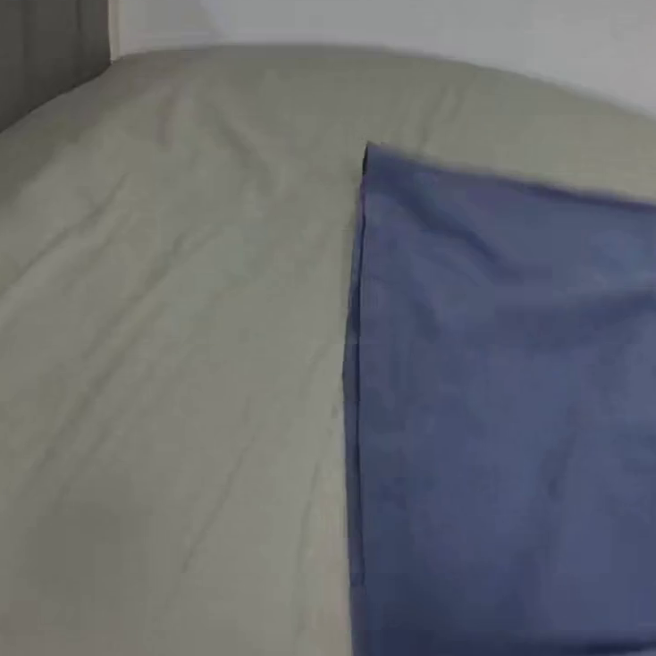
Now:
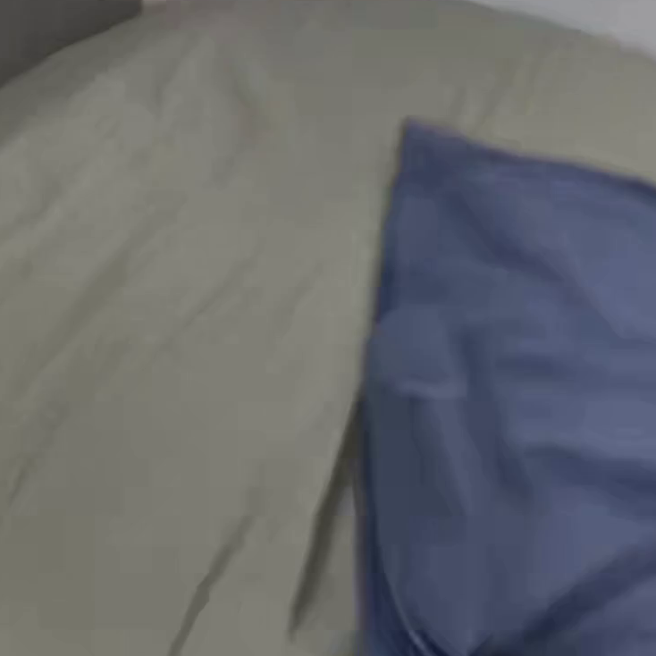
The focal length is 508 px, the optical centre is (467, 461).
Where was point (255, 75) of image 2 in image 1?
[238, 120]
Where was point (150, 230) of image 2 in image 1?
[193, 226]
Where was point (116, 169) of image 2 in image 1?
[153, 190]
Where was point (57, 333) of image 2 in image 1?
[140, 288]
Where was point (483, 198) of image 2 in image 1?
[423, 192]
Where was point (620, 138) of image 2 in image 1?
[532, 143]
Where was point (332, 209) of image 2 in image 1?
[318, 208]
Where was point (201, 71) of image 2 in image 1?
[194, 119]
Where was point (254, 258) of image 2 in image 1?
[272, 239]
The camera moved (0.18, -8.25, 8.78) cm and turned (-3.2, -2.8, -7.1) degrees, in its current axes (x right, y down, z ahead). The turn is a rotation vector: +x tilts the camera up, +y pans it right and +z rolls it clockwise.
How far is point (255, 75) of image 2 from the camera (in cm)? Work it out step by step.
Match in image 1: (238, 120)
Lens distortion: too large to triangulate
Depth by eye ≈ 29.7 cm
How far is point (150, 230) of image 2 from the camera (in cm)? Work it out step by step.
Match in image 1: (193, 226)
Lens distortion: too large to triangulate
Depth by eye ≈ 19.0 cm
